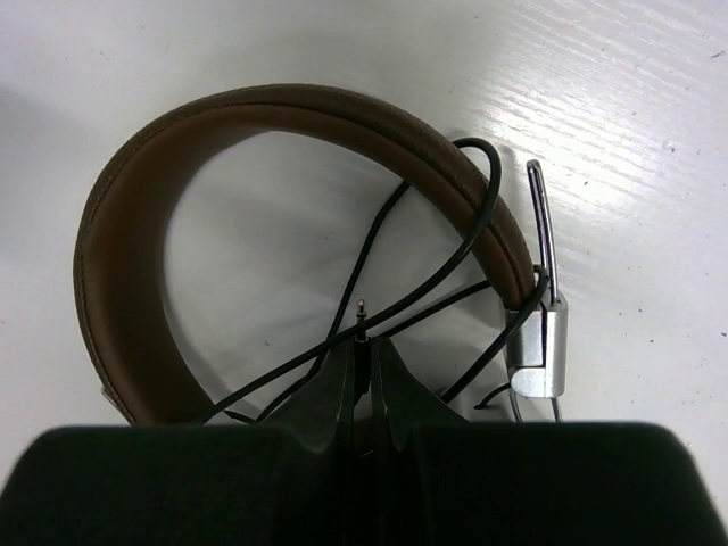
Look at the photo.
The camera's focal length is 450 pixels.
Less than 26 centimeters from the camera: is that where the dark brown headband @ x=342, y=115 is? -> yep
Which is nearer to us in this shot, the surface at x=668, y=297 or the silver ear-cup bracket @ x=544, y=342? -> the silver ear-cup bracket @ x=544, y=342
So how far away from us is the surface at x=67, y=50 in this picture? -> 14.4 centimeters
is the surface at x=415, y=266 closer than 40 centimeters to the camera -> yep
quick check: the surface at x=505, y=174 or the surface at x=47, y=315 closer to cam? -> the surface at x=505, y=174
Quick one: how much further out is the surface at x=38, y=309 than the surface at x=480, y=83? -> 5.1 centimeters
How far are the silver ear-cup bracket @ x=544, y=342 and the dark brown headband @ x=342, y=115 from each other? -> 7.9 centimeters
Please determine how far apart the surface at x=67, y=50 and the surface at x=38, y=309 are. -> 10.4 centimeters
